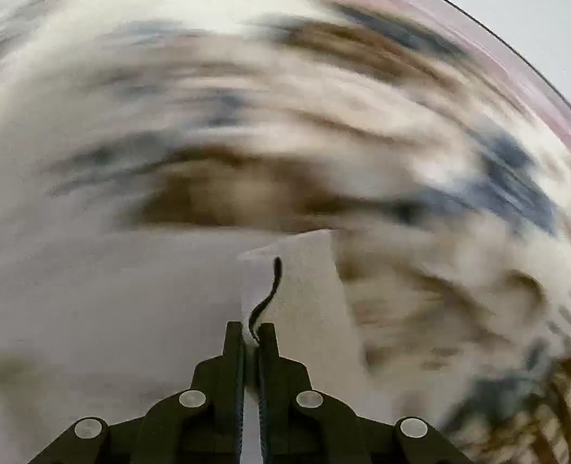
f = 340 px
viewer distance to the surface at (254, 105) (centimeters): 20.2
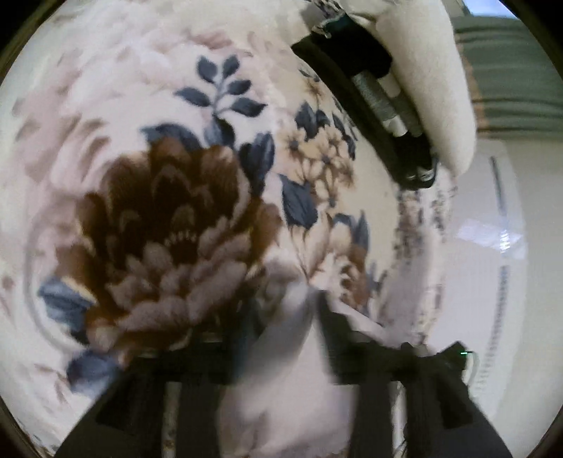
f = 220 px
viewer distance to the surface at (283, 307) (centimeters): 15.1
